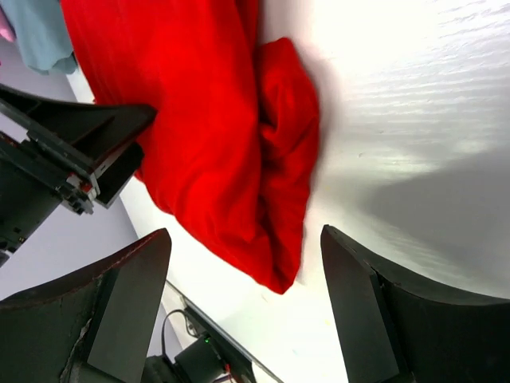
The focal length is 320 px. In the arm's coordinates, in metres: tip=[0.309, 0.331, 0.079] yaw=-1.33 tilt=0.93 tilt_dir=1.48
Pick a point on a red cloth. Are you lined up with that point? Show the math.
Red cloth: at (225, 167)
Spot straight below the gripper: (316, 196)
Gap right in the image ≈ -0.043 m
Gap up in the image ≈ 0.010 m
Image right, in the arm's axes = (cos(yaw), sin(yaw)) = (cos(-1.33), sin(-1.33)) = (0.238, -0.971)
Image up, in the arm's axes = (-sin(yaw), cos(yaw)) = (0.971, 0.238)
Move = gap right · image right + gap up · image up = -0.043 · (0.238, -0.971) + 0.010 · (0.971, 0.238) = (-0.001, 0.044) m
New position = tip + move = (0.309, 0.331) + (-0.001, 0.044) = (0.308, 0.375) m
Length of the move = √((-0.001)² + 0.044²) = 0.044 m
Lined up (within 0.02 m)? 0.044 ≥ 0.02, so no
